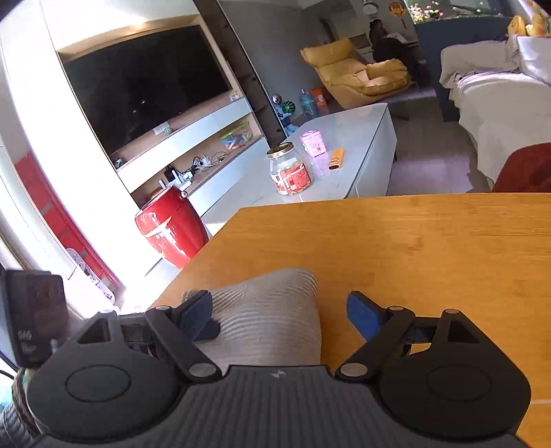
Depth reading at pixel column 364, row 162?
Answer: 2.6 ft from the camera.
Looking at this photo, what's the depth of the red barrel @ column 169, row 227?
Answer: About 3.2 ft.
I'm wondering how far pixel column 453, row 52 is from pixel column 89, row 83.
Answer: Best guess: 9.2 ft.
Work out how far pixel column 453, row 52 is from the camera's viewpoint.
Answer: That's 3.9 ft.
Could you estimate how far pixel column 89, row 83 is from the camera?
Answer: Its depth is about 4.4 ft.
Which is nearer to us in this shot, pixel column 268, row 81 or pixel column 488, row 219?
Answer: Pixel column 488, row 219 is nearer.
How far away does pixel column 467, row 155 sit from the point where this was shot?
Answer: Somewhere near 4.0 ft.
